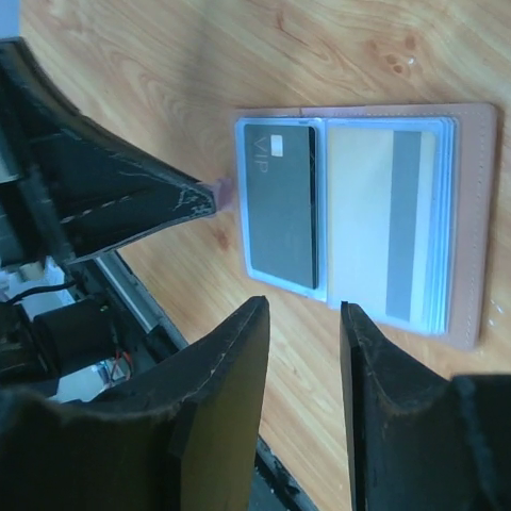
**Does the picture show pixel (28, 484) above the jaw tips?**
no

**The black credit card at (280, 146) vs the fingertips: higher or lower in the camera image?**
higher

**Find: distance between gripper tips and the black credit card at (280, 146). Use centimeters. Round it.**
approx. 12 centimetres

